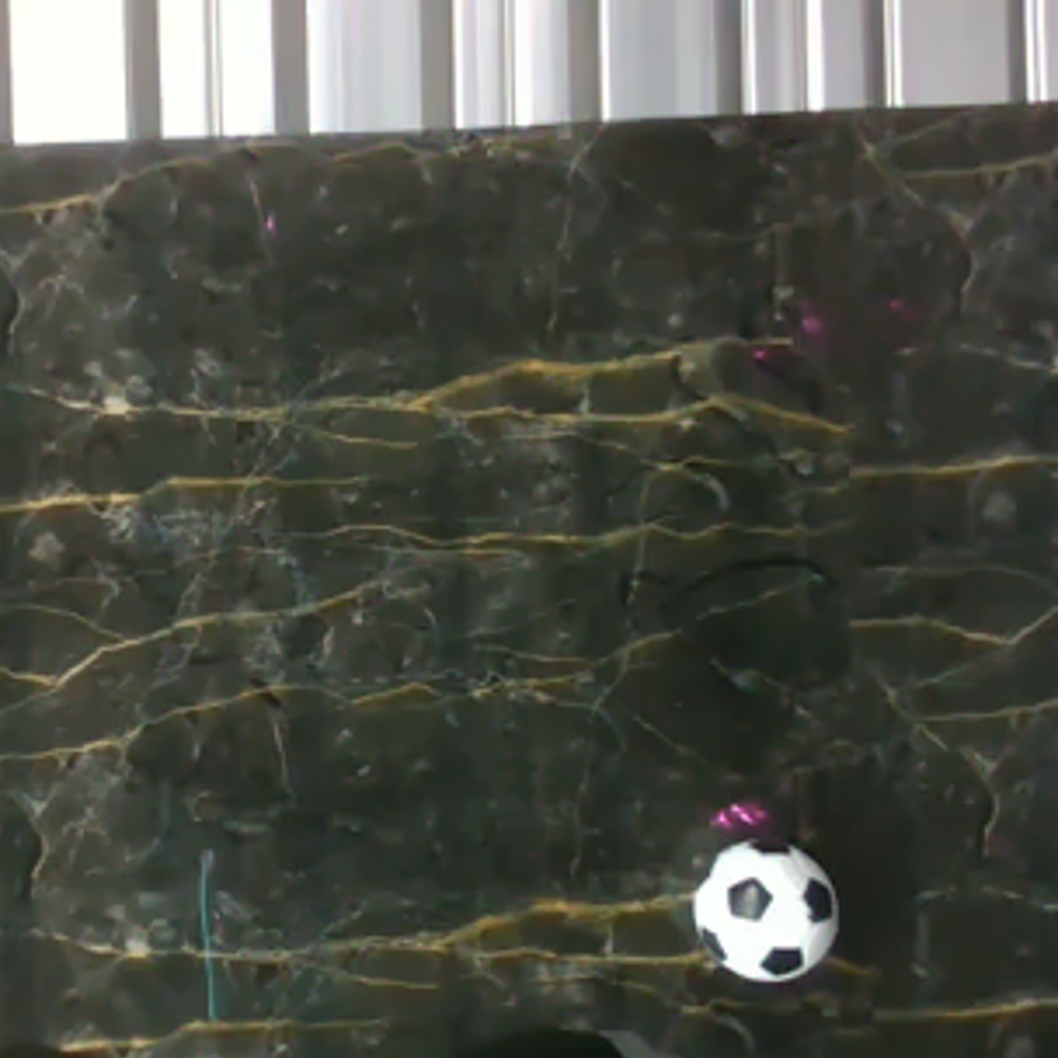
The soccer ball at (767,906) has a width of 33 millimetres.
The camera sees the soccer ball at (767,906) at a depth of 396 millimetres.
